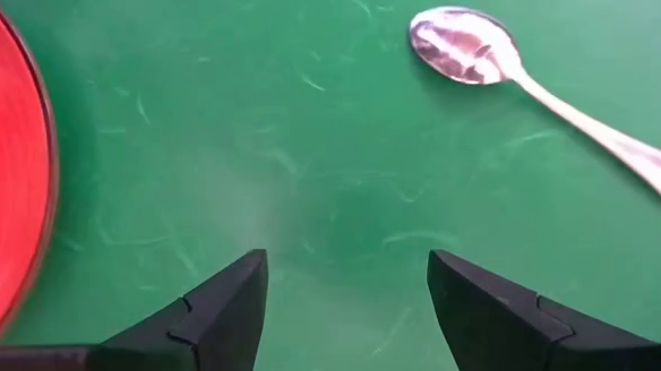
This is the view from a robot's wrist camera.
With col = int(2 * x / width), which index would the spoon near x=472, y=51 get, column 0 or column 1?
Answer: column 1
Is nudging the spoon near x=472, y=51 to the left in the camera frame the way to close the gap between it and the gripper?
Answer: yes
